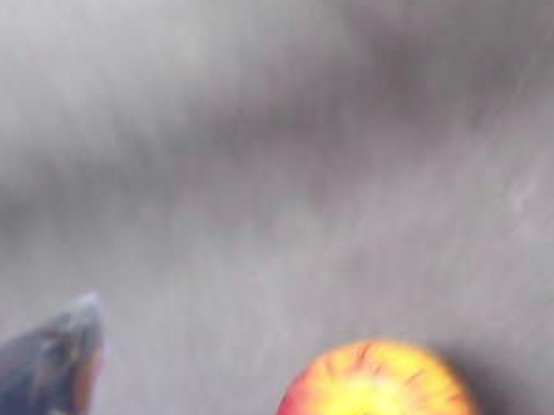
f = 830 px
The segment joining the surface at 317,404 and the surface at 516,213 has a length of 136 mm.
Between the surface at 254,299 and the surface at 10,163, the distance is 139 mm.
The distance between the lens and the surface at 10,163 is 415 mm.
